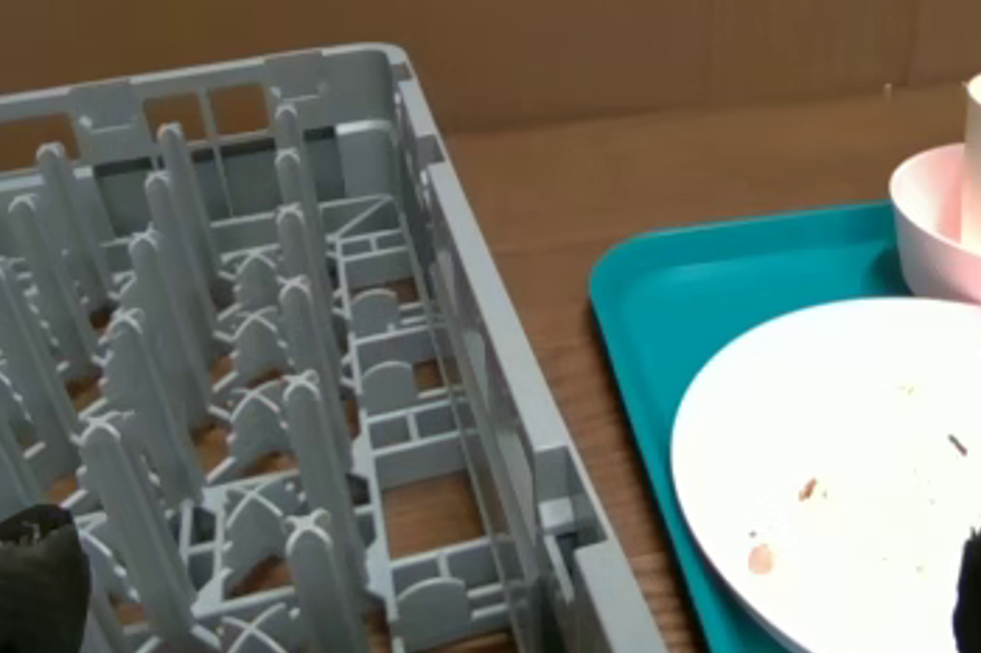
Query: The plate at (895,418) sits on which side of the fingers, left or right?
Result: Right.
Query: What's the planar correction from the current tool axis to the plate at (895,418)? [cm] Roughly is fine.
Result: Right 14 centimetres, then down 14 centimetres.
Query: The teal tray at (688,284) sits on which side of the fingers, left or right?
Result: Right.
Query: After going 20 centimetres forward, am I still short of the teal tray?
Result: Yep.
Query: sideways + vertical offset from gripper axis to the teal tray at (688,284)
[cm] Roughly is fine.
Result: Right 8 centimetres, then down 14 centimetres.
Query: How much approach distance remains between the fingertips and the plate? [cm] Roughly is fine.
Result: 20 centimetres.
